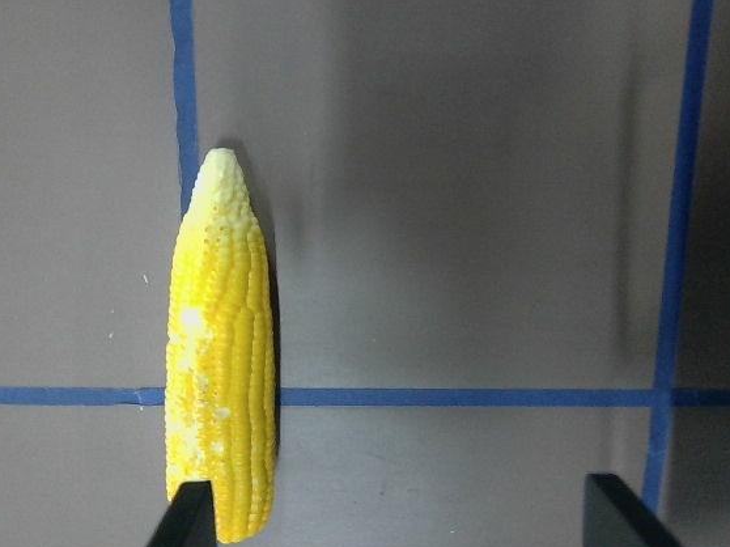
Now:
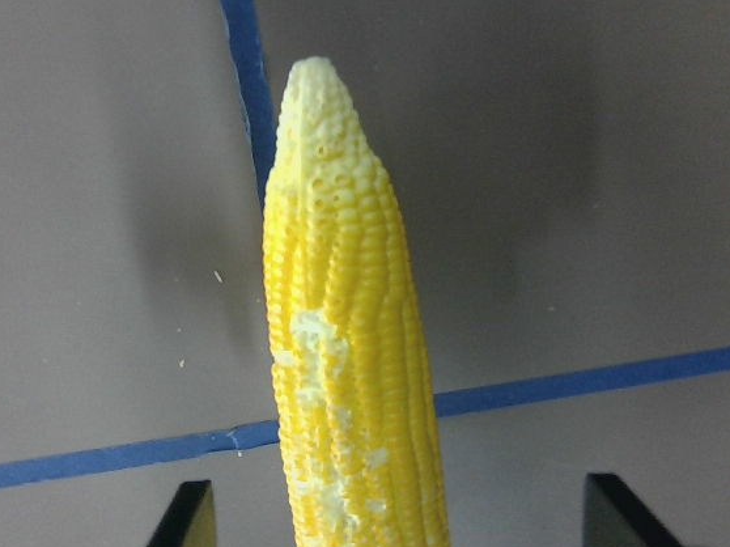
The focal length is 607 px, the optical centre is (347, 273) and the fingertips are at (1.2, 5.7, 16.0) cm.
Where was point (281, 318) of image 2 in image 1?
[175, 311]
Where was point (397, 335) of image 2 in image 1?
[247, 333]
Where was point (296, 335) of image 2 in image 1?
[181, 324]
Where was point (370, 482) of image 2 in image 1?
[215, 429]
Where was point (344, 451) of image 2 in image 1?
[200, 405]
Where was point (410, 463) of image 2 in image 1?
[245, 421]
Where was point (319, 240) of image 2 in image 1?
[203, 264]
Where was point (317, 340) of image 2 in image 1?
[193, 329]
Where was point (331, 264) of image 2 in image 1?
[209, 282]
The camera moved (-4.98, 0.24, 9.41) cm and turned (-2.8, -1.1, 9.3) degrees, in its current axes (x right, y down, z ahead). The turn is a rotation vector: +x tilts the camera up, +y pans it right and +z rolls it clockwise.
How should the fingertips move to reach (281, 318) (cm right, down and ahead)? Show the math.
Same point in image 1: (175, 311)
Lens distortion: small
With the camera's turn undone = (175, 311) rotated by (2.8, 1.1, -9.3) degrees = (194, 307)
Disparity in x = 194 - 281 = -87 px
Pixels from centre = 194 - 347 = -153 px
Depth = (focal length × move right - pixels from centre × move ahead) / disparity = (607 × (-4.98) - (-153) × 9.41) / (-87) = (-3022.86 - (-1439.73)) / (-87) = -1583.13 / (-87) = 18.2 cm
Right of the camera = (x - centre x) × depth / focal length = (281 - 347) × 18.2 / 607 = -2.0 cm
Down from the camera = (y - centre y) × depth / focal length = (318 - 273) × 18.2 / 607 = 1.3 cm
From the fingertips = (right, down, depth) - fingertips = (-2.0, 1.3, 18.2) - (1.2, 5.7, 16.0) = (-3.2, -4.4, 2.2) cm
Between the fingers? no
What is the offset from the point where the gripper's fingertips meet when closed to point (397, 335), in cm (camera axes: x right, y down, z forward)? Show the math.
Same point in image 1: (247, 333)
Lens distortion: small
With the camera's turn undone = (247, 333) rotated by (2.8, 1.1, -9.3) degrees = (268, 317)
Disparity in x = 268 - 397 = -129 px
Pixels from centre = 268 - 347 = -79 px
Depth = (focal length × move right - pixels from centre × move ahead) / disparity = (607 × (-4.98) - (-79) × 9.41) / (-129) = (-3022.86 - (-743.39)) / (-129) = -2279.47 / (-129) = 17.7 cm
Right of the camera = (x - centre x) × depth / focal length = (397 - 347) × 17.7 / 607 = 1.5 cm
Down from the camera = (y - centre y) × depth / focal length = (335 - 273) × 17.7 / 607 = 1.8 cm
From the fingertips = (right, down, depth) - fingertips = (1.5, 1.8, 17.7) - (1.2, 5.7, 16.0) = (0.3, -3.9, 1.7) cm
Between the fingers? no
